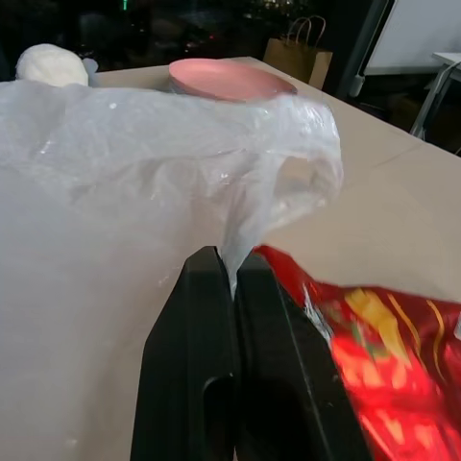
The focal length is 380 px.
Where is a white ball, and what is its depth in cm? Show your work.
Location: (51, 64)
Opposite edges: (16, 65), (83, 65)
Apparent size = 83 - 16 = 67 px
True size ≈ 8.0 cm
Depth = focal length · true size / apparent size = 380 · 8.0 / 67 = 45.4 cm
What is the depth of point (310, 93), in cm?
66.4
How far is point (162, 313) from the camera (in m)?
0.071
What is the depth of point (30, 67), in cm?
45.6
